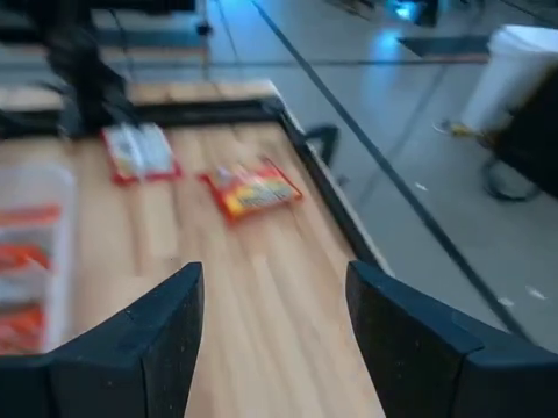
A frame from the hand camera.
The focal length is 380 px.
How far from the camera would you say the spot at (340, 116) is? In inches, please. Somewhere near 101.6 inches.
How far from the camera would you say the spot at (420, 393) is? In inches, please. Somewhere near 2.9 inches.
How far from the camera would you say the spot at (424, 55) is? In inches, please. Somewhere near 141.8 inches.
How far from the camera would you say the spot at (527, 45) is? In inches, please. Somewhere near 88.0 inches.
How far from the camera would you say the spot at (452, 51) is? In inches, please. Somewhere near 148.1 inches.
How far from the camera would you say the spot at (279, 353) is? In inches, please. Somewhere near 17.5 inches.
